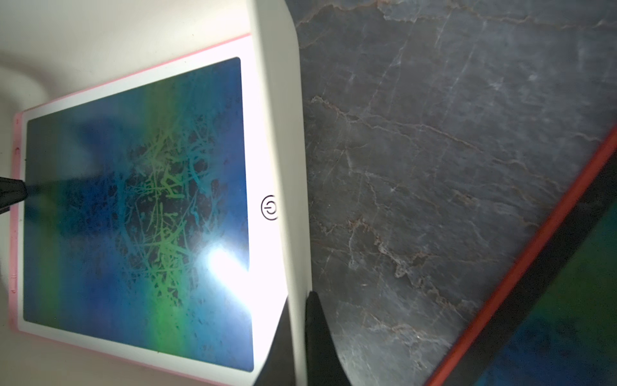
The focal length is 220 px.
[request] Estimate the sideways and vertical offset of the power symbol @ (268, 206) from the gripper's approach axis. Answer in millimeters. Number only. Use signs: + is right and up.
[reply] (-21, 22)
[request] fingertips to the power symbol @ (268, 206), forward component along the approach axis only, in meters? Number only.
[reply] 0.046
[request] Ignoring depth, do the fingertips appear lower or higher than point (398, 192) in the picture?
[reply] lower
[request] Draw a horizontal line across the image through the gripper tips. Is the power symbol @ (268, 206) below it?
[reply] no
